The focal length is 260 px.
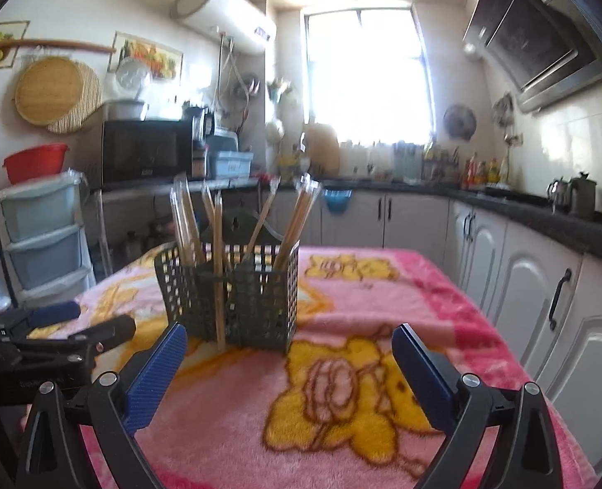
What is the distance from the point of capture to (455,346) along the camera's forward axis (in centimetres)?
26.8

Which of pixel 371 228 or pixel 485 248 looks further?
pixel 371 228

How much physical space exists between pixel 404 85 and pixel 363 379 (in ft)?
7.75

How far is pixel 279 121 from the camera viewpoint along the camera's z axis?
2.11 m

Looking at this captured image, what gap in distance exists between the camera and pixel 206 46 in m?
1.43

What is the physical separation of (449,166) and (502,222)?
1.26 meters

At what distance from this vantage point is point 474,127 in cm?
153.6

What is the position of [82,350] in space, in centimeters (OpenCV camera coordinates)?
(-10.2, 4.9, 7.8)

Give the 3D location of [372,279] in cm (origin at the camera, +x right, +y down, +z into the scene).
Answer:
(14.6, 7.1, 50.2)

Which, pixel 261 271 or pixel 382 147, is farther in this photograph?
pixel 382 147

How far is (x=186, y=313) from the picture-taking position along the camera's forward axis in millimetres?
298

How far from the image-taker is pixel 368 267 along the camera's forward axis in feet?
1.89

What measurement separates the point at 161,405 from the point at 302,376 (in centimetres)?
15.2

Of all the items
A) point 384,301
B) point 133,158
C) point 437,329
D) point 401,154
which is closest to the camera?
point 437,329

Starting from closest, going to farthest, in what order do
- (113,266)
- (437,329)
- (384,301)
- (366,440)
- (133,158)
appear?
(366,440) < (437,329) < (384,301) < (133,158) < (113,266)

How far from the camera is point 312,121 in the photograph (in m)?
2.11

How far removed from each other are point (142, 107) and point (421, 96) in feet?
6.87

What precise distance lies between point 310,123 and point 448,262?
157.0cm

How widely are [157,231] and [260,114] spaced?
134.8 centimetres

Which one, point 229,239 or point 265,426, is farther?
point 229,239

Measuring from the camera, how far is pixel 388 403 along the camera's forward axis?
7.83 inches

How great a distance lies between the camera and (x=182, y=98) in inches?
54.00

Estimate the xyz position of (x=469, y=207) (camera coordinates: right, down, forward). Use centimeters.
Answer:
(78.1, -17.7, 98.2)
